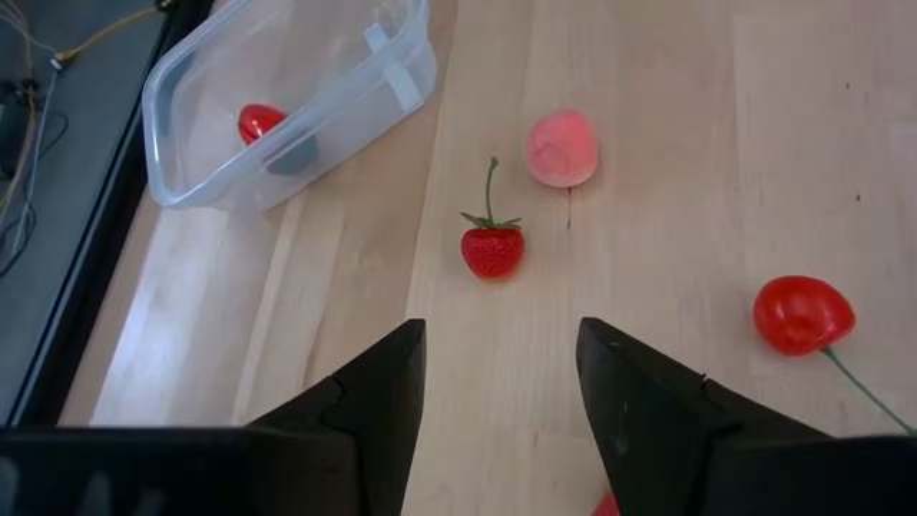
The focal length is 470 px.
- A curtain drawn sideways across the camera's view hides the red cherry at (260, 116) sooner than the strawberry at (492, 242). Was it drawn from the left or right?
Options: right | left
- left
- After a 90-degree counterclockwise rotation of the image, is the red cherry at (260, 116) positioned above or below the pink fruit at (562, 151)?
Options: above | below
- below
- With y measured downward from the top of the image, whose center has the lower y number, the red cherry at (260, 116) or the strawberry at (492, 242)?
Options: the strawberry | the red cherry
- the red cherry
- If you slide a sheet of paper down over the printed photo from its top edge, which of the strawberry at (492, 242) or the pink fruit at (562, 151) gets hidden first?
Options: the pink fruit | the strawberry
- the pink fruit
